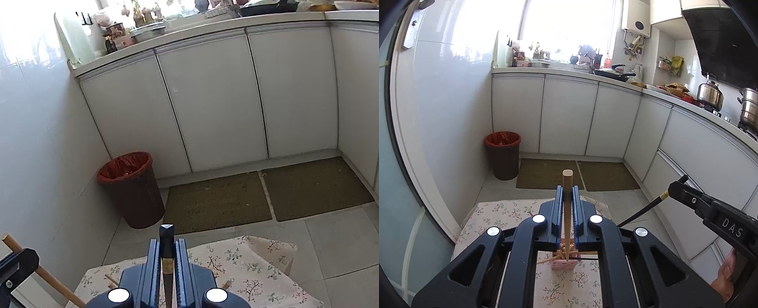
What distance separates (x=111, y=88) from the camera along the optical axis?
110.1cm

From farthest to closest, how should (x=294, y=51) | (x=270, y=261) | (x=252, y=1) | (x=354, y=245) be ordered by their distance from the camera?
(x=252, y=1) > (x=294, y=51) > (x=354, y=245) > (x=270, y=261)

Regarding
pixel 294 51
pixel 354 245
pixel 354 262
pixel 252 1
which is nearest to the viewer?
pixel 354 262

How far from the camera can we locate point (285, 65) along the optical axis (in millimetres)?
1005

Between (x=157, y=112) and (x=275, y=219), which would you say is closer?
(x=275, y=219)

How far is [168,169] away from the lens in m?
1.303

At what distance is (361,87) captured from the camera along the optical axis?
793 mm

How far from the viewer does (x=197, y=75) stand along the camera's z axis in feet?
3.476

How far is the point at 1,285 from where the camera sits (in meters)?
0.102

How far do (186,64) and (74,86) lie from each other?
52.7cm

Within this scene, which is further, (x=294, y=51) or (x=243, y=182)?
(x=243, y=182)

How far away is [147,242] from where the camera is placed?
1036mm

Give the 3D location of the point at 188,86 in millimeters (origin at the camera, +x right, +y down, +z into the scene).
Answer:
(-4, -303, 1085)

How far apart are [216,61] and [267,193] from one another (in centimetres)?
64.5

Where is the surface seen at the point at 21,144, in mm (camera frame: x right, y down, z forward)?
(-543, -48, 678)

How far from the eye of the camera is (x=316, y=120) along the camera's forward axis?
1.110 m

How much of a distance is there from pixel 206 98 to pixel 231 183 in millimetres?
459

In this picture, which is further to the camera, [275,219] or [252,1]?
[252,1]

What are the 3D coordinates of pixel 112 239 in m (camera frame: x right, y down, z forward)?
(-0.375, 0.408, 1.110)

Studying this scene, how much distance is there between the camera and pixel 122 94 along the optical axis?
3.652ft

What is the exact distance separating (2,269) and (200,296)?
0.139 m

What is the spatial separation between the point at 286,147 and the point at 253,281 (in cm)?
86.1

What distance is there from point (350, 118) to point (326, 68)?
9.94 inches
